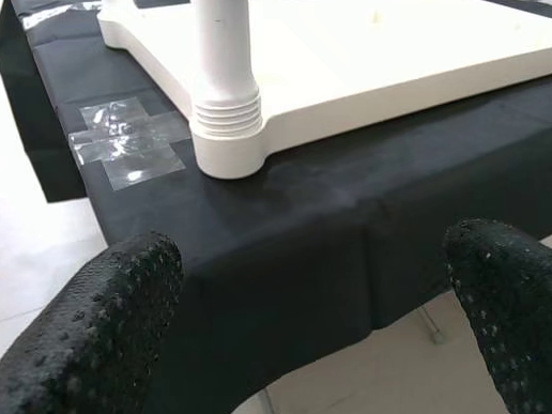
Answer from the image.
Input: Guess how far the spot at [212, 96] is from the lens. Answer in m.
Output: around 0.278 m
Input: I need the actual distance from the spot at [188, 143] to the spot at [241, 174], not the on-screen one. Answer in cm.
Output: around 6.7 cm
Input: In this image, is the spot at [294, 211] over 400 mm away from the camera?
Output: no
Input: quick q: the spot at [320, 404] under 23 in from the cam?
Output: no
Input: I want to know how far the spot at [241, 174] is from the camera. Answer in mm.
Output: around 295 mm
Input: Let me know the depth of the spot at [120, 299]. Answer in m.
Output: around 0.071 m
